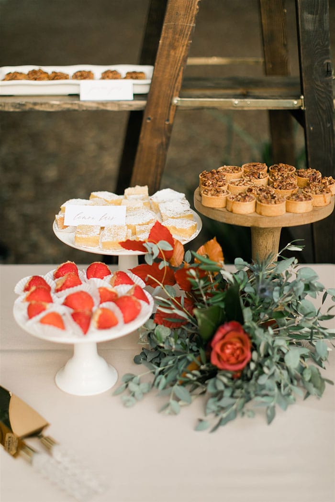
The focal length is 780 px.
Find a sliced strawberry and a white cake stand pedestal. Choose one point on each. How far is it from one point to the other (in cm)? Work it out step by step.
Sliced strawberry: pixel (79, 301), depth ~ 119.3 cm
White cake stand pedestal: pixel (85, 372), depth ~ 126.5 cm
Gap in the image plane ~ 11.9 cm
Depth gap = 126.5 - 119.3 = 7.2 cm
Straight-line distance = sqrt(gap in the image plane**2 + depth gap**2) = sqrt(11.9**2 + 7.2**2) = 13.9 cm
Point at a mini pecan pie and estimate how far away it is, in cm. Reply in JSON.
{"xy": [241, 203], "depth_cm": 134.3}
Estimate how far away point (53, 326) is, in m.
1.159
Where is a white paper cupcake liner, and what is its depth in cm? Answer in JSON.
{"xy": [25, 281], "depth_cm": 129.1}
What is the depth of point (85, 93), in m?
1.712
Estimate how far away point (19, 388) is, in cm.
127.9
